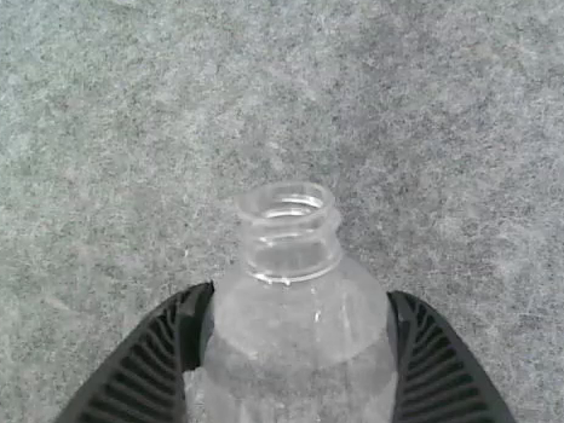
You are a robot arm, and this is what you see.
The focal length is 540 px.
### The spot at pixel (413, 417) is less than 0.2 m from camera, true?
Yes

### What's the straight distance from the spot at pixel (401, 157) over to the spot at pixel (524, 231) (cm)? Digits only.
5.3

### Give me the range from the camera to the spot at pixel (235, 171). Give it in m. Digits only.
0.219

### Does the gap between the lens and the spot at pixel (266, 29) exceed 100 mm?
Yes

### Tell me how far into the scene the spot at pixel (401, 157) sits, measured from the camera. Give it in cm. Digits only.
20.7

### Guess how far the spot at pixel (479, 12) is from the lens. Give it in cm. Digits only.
21.7

